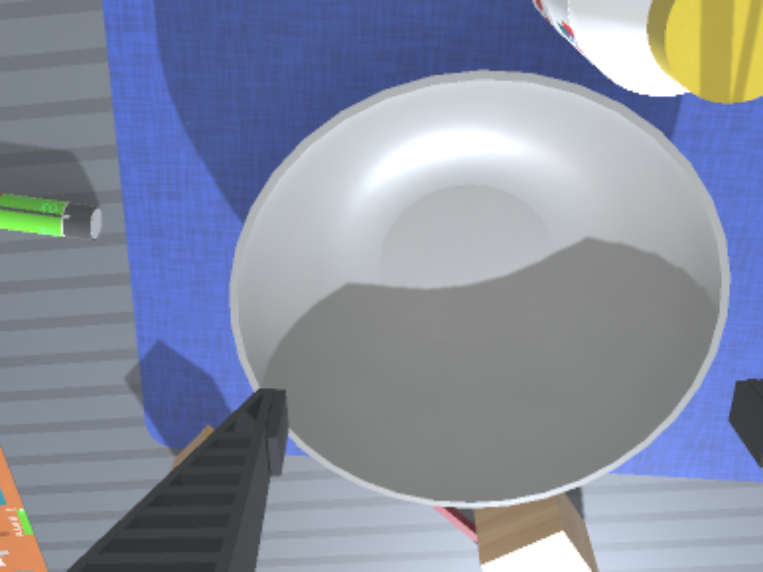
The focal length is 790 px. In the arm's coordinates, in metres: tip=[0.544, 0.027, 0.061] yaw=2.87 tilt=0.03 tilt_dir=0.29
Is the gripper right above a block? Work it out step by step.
Block: at (537, 553)
Spot straight below the gripper: (461, 172)
Error right in the image ~ 0.034 m
Error up in the image ~ -0.165 m
Image right, in the arm's axes = (cos(yaw), sin(yaw)) = (cos(2.87), sin(2.87)) = (-0.963, 0.268)
Image up, in the arm's axes = (-sin(yaw), cos(yaw)) = (-0.268, -0.963)
Move = error right * image right + error up * image up = 0.034 * (-0.963, 0.268) + (-0.165) * (-0.268, -0.963) = (0.011, 0.168) m
Target = tip + move = (0.544, 0.027) + (0.011, 0.168) = (0.555, 0.195) m
Distance to move = sqrt(0.011**2 + 0.168**2) = 0.168 m
Lined up (within 0.02 m)? 0.168 >= 0.02, so no
